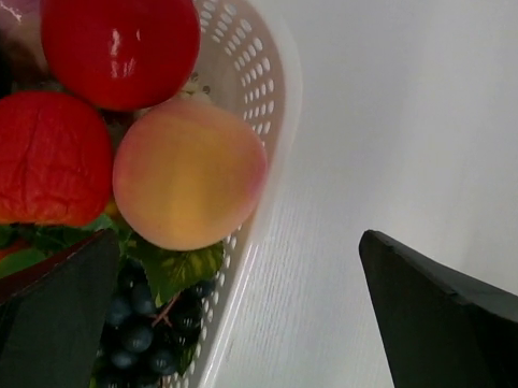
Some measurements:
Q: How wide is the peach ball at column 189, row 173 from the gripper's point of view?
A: 7.2 cm
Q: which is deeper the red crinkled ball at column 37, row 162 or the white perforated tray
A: The white perforated tray
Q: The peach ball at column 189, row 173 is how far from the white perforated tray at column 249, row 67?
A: 10.1 cm
